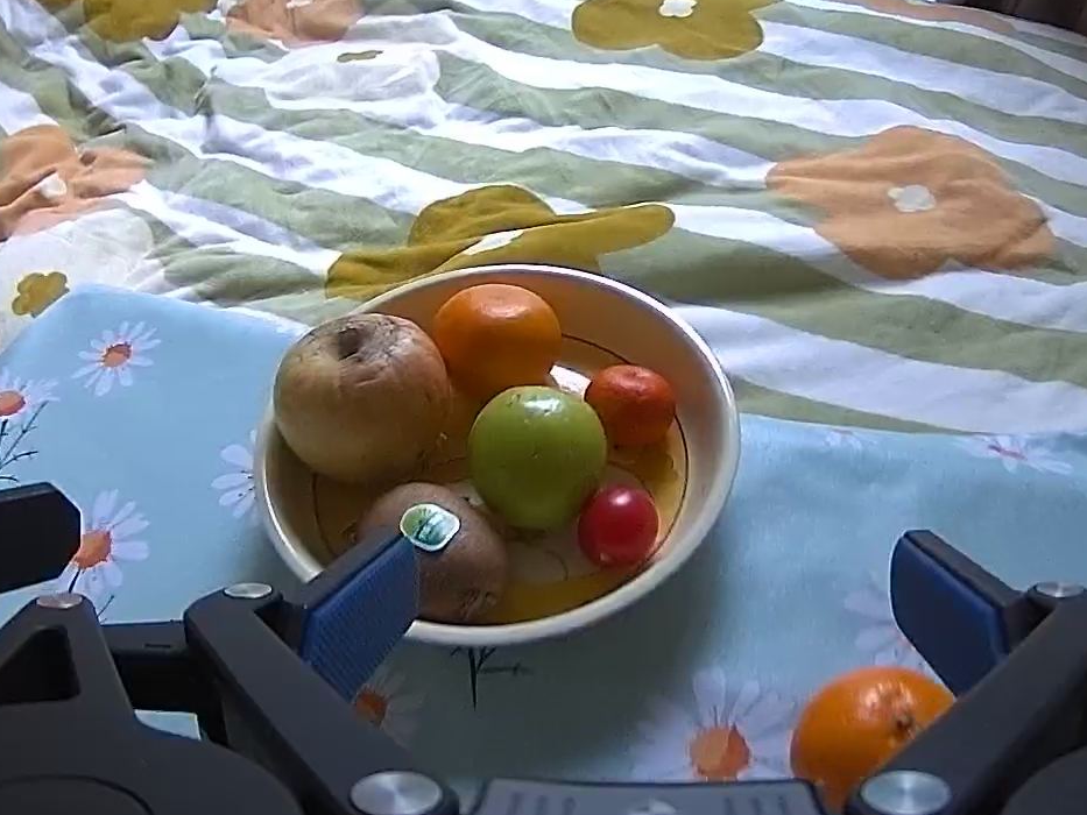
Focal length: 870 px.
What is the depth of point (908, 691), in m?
0.254
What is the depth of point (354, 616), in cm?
10.5
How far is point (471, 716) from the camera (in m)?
0.292
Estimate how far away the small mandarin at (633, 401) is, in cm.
36.6
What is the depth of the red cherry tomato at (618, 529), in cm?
32.9
